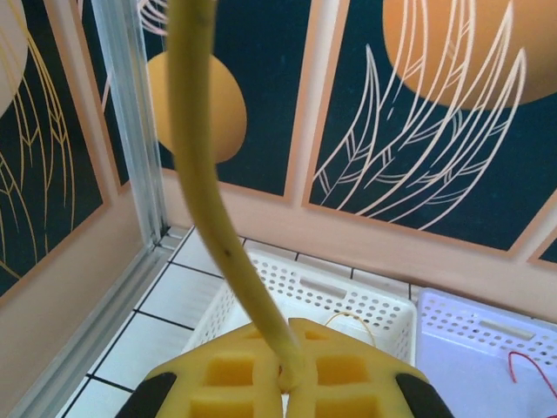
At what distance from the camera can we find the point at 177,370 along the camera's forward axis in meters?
0.065

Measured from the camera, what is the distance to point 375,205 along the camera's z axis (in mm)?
523

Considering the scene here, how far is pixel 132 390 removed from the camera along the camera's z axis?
41.9cm

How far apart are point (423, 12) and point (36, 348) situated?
0.603 metres

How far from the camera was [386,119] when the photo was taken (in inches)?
17.27

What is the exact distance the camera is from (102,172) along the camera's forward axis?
19.53 inches

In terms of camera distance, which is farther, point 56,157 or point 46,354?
point 46,354

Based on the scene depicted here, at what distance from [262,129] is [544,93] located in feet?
1.107

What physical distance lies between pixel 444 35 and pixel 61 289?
563 millimetres

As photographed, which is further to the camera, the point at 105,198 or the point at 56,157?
the point at 105,198

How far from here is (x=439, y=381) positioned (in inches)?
18.17

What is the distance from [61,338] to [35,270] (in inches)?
4.48

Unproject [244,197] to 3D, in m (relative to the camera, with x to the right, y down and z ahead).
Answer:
(-0.055, -0.023, 0.581)

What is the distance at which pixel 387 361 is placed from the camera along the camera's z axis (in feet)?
0.224

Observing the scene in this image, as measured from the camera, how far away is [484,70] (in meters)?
0.377

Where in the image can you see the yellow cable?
[204,174]

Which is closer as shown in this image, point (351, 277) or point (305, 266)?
point (305, 266)

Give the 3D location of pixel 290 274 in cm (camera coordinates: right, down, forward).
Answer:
(1.9, 9.2, 50.0)
